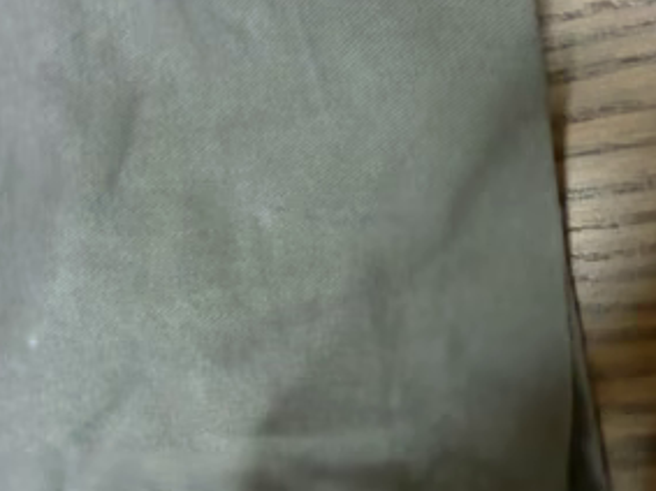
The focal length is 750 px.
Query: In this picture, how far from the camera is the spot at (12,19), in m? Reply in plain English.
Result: Depth: 0.131 metres.
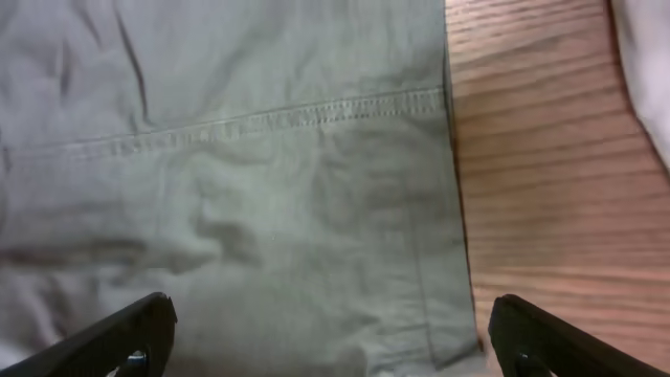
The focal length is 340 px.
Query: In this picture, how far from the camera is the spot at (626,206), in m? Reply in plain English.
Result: Depth: 0.165 metres.
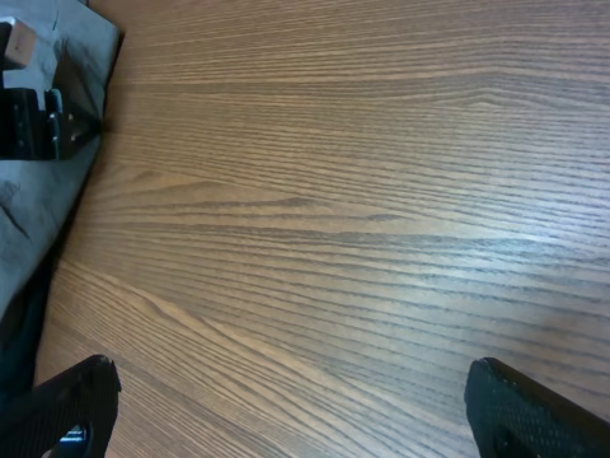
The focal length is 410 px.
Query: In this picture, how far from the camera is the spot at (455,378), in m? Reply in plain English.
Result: Depth: 0.260 metres.
